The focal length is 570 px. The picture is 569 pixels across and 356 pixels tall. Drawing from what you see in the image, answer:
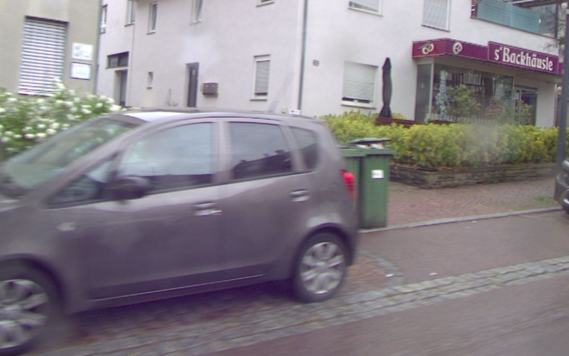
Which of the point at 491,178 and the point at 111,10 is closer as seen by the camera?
the point at 491,178

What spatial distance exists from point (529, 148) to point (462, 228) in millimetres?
8144

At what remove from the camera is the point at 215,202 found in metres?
4.28

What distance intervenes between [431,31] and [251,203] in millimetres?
15590

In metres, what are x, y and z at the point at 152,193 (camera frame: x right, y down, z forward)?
(-0.93, 0.11, 3.92)

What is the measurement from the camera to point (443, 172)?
12.5m

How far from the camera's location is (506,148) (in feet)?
46.4

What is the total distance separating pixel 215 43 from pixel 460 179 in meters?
9.02

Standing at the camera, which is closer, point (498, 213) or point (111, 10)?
point (498, 213)

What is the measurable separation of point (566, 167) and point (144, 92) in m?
16.7

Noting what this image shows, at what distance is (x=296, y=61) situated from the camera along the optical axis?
1531 cm

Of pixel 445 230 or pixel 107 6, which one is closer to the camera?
pixel 445 230

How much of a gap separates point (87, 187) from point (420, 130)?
9.81 meters

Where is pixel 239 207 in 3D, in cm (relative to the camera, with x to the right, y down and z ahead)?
(-35, 21, 428)

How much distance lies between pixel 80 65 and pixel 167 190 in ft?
29.5

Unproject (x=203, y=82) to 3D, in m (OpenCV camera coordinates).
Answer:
(-2.69, -3.05, 18.49)

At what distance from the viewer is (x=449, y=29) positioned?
62.5ft

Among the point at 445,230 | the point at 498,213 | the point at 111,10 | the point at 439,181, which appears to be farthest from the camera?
the point at 111,10

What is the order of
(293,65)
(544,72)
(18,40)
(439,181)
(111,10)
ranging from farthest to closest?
(111,10), (544,72), (293,65), (439,181), (18,40)

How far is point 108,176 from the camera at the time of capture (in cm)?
378

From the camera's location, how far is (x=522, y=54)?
1956 cm

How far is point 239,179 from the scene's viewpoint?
14.2ft

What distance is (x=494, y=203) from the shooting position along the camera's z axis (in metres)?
10.1
